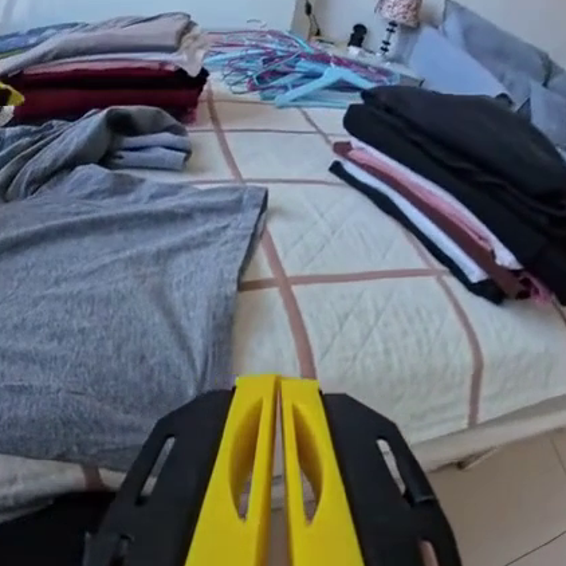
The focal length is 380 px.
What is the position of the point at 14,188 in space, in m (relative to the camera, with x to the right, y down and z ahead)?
(-0.287, -0.129, 0.367)

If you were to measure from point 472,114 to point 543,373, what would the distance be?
305 mm

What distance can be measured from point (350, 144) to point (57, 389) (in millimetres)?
452

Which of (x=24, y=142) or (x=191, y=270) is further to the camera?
(x=24, y=142)

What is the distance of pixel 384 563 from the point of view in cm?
5.5

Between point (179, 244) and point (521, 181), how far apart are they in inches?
12.33

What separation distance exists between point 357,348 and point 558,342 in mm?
266

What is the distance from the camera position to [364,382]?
29.1 centimetres

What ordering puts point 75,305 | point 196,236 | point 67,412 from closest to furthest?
point 67,412 → point 75,305 → point 196,236

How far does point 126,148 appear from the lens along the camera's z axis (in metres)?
0.439

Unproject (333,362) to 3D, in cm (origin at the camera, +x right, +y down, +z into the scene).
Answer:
(3.9, 6.0, 28.9)

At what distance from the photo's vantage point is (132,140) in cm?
43.8

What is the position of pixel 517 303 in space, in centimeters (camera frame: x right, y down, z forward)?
(26.0, 0.5, 38.5)

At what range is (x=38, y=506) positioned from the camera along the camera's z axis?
21.4 cm

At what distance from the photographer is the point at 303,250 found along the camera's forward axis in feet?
1.214

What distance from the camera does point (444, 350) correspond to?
0.322 m

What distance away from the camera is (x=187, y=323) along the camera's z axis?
0.275 m

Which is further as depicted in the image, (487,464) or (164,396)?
(487,464)

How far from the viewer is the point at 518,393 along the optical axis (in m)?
0.346

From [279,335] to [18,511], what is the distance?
0.820 feet

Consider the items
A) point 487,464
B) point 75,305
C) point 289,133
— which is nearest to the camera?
point 75,305

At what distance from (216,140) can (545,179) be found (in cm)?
41.8

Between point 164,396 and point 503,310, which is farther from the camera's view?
point 503,310
